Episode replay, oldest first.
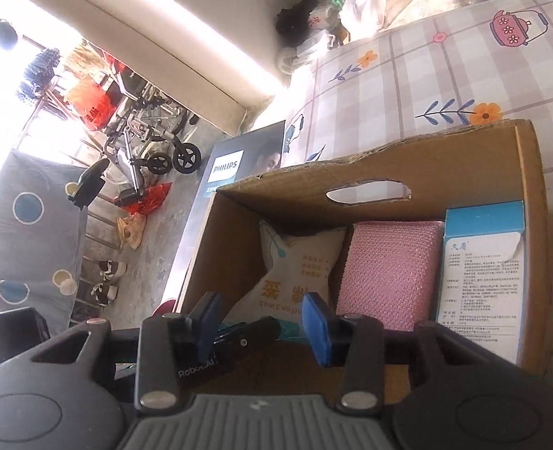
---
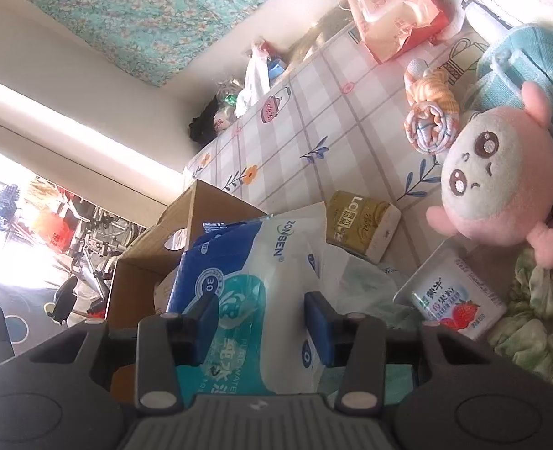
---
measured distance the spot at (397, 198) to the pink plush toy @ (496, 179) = 14.9 centimeters
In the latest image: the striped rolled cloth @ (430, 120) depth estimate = 25.5 centimeters
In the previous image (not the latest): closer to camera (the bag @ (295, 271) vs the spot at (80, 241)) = the bag @ (295, 271)
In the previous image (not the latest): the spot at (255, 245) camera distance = 36.8 centimeters
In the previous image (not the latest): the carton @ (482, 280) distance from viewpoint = 22.3 centimeters
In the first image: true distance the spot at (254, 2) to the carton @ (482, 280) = 168.7 centimeters
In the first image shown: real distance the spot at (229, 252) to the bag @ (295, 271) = 7.0 centimeters
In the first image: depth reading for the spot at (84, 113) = 169.3 centimeters
